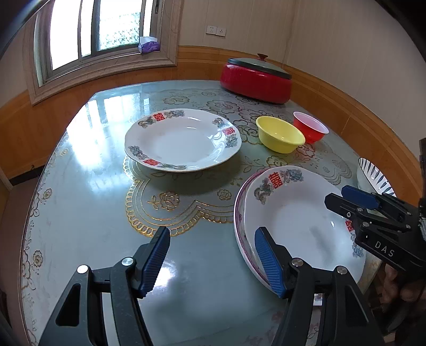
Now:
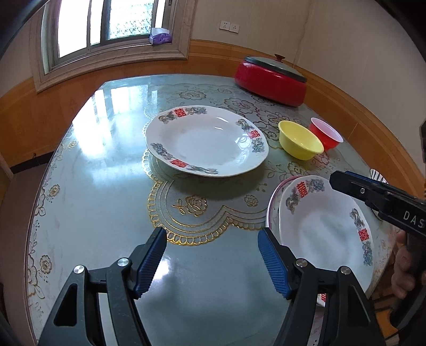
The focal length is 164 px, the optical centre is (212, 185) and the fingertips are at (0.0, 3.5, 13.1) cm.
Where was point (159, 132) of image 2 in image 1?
[138, 136]
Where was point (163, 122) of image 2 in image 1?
[142, 126]
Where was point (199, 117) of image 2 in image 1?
[176, 120]
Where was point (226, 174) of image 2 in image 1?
[193, 169]
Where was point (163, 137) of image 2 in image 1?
[141, 140]
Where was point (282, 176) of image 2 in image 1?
[260, 170]
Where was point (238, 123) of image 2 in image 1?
[215, 122]
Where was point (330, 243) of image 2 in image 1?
[311, 234]
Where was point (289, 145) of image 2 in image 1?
[268, 139]
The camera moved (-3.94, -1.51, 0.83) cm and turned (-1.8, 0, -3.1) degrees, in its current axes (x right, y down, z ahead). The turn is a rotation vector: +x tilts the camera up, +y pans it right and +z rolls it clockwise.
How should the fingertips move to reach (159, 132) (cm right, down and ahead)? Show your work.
Same point in image 1: (138, 136)
Lens distortion: too large to triangulate
Depth ~ 25.2 cm
Right of the camera ~ -8.7 cm
Down from the camera ~ -8.9 cm
From the fingertips = (right, down, depth) - fingertips = (-8.7, -8.9, 25.2) - (0.0, 3.5, 13.1) = (-8.7, -12.4, 12.1) cm
Between the fingers? no
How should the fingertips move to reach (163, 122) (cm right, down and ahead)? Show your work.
Same point in image 1: (142, 126)
Lens distortion: too large to triangulate
Depth ~ 27.0 cm
Right of the camera ~ -8.7 cm
Down from the camera ~ -11.4 cm
From the fingertips = (right, down, depth) - fingertips = (-8.7, -11.4, 27.0) - (0.0, 3.5, 13.1) = (-8.7, -14.9, 13.9) cm
Between the fingers? no
